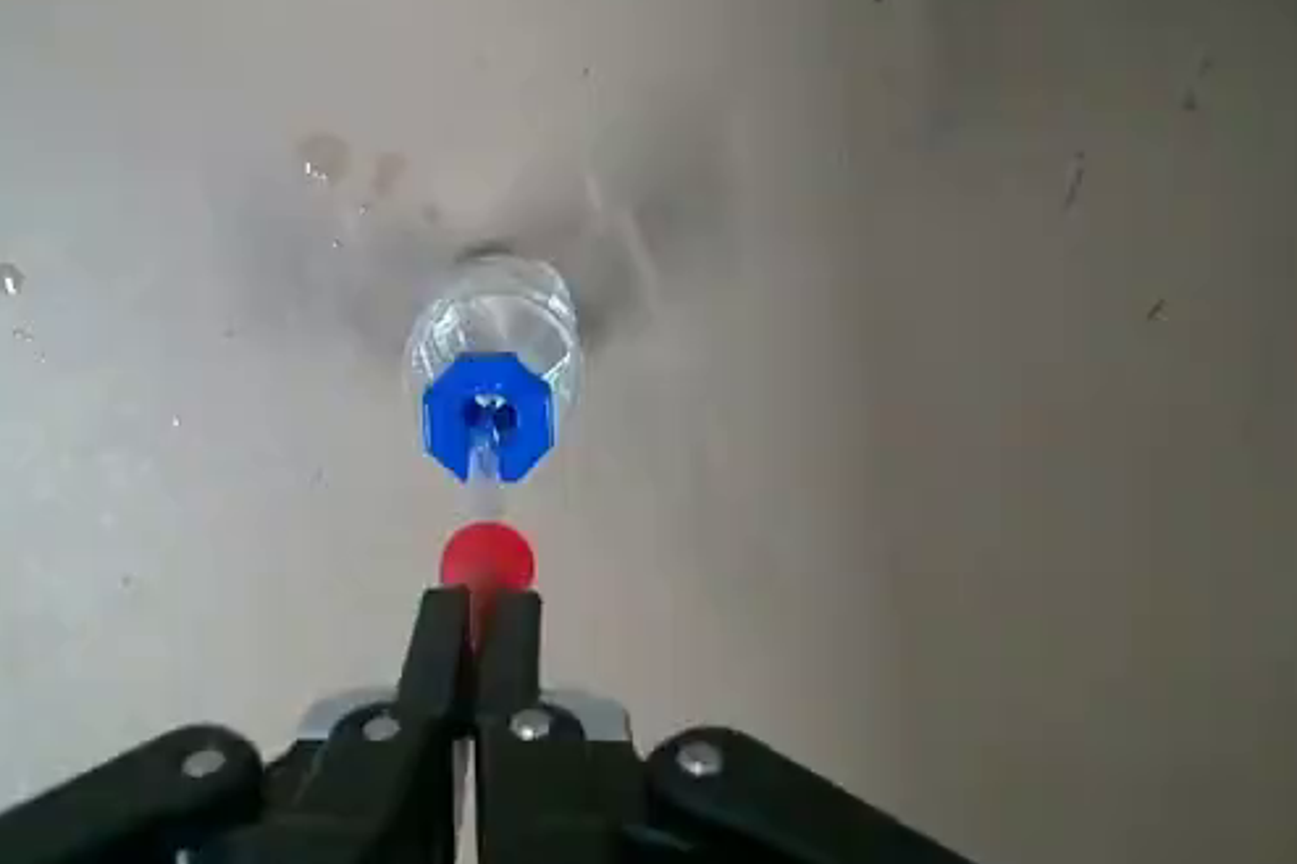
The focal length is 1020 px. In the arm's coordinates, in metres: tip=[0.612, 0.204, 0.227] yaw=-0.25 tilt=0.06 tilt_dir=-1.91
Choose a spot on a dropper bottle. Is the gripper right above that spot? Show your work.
Dropper bottle: at (484, 374)
Where the gripper would land: (513, 411)
Offset right in the image ≈ -0.008 m
Offset up in the image ≈ 0.010 m
Image right, in the arm's axes = (cos(yaw), sin(yaw)) = (cos(-0.25), sin(-0.25)) = (0.969, -0.247)
Image up, in the arm's axes = (-sin(yaw), cos(yaw)) = (0.247, 0.969)
Move = offset right * image right + offset up * image up = -0.008 * (0.969, -0.247) + 0.010 * (0.247, 0.969) = (-0.005, 0.012) m
New position = tip + move = (0.612, 0.204) + (-0.005, 0.012) = (0.607, 0.216) m
Length of the move = sqrt((-0.005)^2 + 0.012^2) = 0.013 m
Lined up (within 0.02 m)? 0.013 < 0.02, so yes
